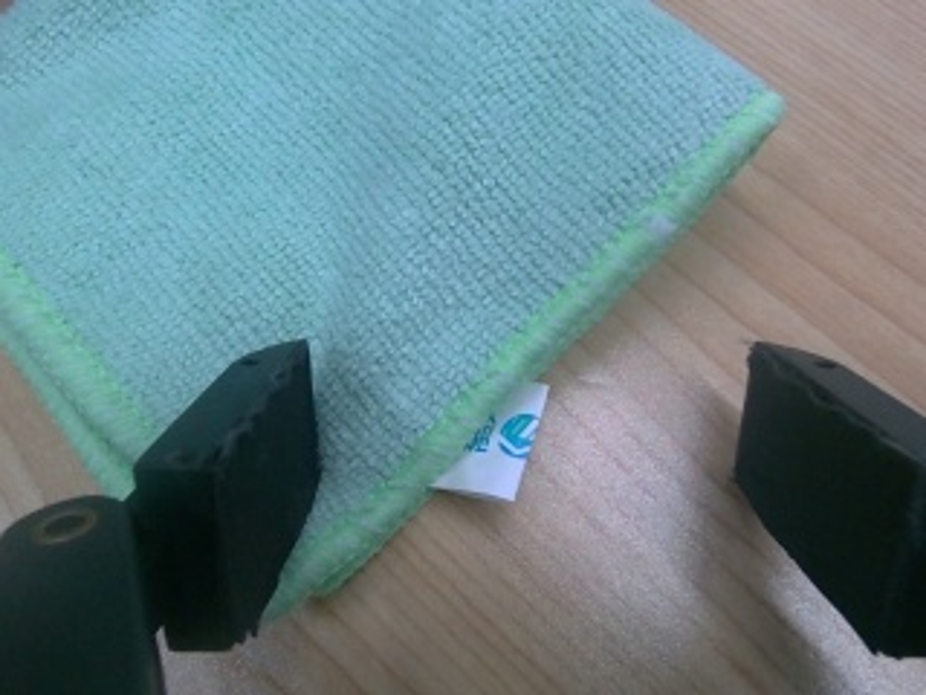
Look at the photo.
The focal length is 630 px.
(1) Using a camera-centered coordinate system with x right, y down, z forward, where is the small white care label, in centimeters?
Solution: (0.2, 2.1, 10.3)
